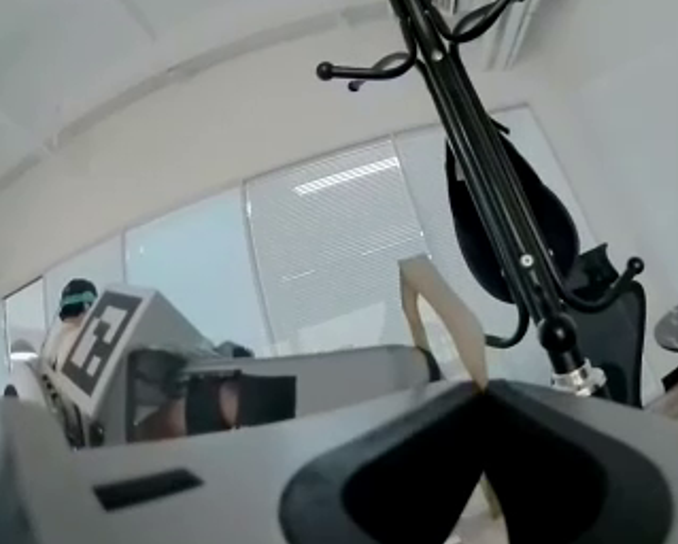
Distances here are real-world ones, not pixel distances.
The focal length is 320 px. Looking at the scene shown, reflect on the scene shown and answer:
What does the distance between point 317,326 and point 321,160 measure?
1.08m

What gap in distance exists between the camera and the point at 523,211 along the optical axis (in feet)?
0.83

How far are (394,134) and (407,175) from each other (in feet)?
1.07

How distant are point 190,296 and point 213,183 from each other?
2.571ft

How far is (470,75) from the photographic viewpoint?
2.02 meters

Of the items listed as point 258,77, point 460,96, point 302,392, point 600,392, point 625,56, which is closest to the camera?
point 302,392

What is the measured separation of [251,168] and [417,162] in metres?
1.17

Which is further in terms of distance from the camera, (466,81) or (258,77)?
(258,77)

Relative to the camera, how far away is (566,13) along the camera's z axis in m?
1.39

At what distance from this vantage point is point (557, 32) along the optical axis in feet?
5.11

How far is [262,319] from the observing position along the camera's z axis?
2159 mm

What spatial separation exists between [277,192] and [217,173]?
20.71 inches

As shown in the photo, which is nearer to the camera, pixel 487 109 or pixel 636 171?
pixel 636 171

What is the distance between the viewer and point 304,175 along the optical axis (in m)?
2.22

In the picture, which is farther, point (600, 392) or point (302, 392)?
point (600, 392)

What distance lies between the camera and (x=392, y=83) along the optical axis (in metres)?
2.16

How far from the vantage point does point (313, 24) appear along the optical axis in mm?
2278

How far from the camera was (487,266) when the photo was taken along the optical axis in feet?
1.04

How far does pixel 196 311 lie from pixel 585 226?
105.50 inches

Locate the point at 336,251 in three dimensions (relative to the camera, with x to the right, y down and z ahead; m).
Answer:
(-0.016, -0.124, 2.083)

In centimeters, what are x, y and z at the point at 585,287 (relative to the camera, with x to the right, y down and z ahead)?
(94.4, 9.7, 101.3)

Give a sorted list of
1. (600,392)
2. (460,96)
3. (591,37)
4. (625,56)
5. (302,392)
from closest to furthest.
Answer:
(302,392) < (600,392) < (460,96) < (625,56) < (591,37)

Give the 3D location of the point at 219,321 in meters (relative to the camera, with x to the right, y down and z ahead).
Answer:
(-0.778, 0.325, 2.243)
